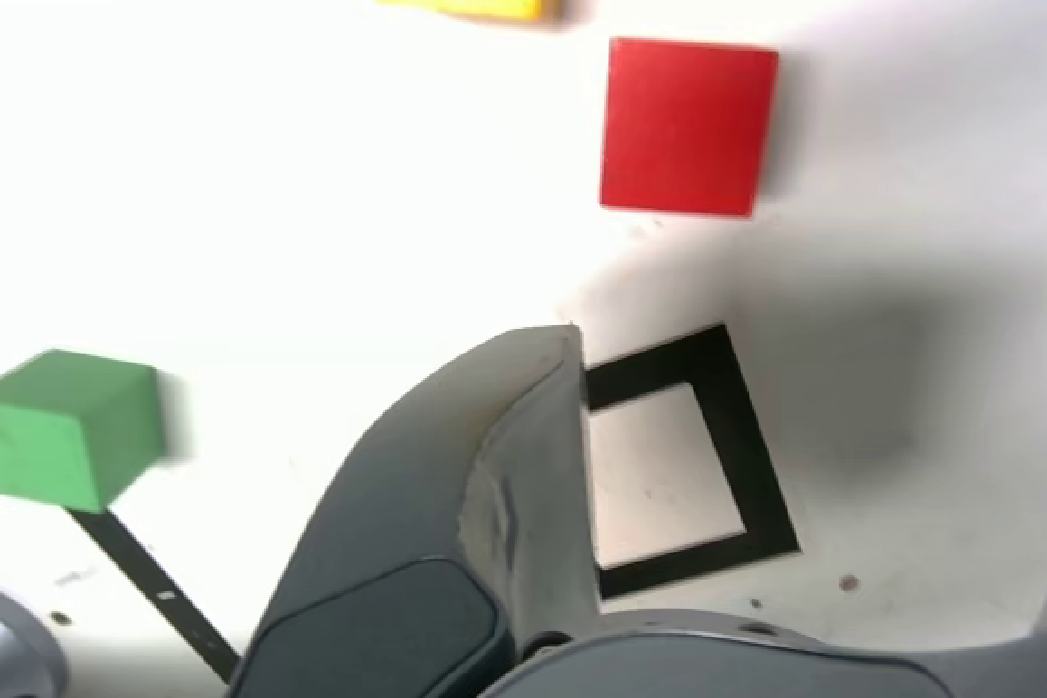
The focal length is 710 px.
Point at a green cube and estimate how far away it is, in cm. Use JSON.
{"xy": [82, 429], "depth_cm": 23.2}
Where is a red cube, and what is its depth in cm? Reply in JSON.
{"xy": [689, 107], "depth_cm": 17.2}
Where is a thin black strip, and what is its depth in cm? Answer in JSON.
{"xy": [111, 534], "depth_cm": 30.9}
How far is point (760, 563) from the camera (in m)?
0.288
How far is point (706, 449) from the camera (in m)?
0.264
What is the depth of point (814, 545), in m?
0.281
